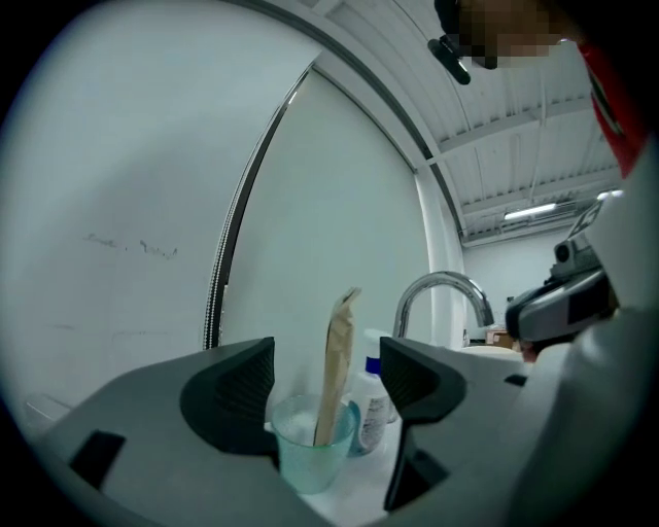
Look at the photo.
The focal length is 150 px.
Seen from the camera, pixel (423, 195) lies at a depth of 1.493 m.
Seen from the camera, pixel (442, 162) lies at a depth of 1.502 m.
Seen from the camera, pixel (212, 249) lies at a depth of 0.237 m.
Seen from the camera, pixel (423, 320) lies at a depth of 1.078 m.
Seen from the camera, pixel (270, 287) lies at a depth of 0.348 m.
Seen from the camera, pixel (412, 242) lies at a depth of 1.061 m.
